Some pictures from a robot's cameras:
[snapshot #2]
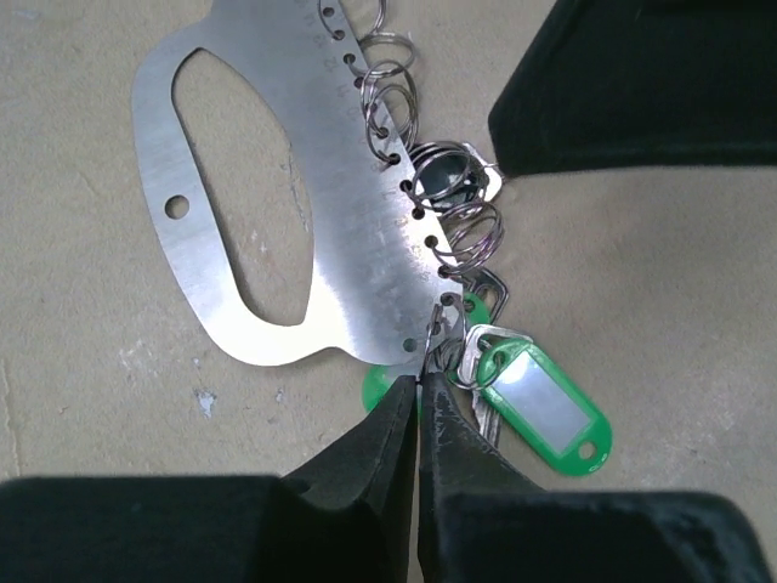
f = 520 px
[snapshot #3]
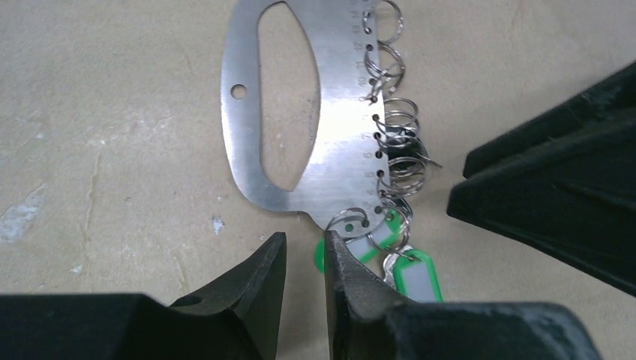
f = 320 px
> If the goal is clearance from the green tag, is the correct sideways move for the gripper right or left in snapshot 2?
Left
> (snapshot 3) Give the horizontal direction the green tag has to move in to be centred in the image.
Left
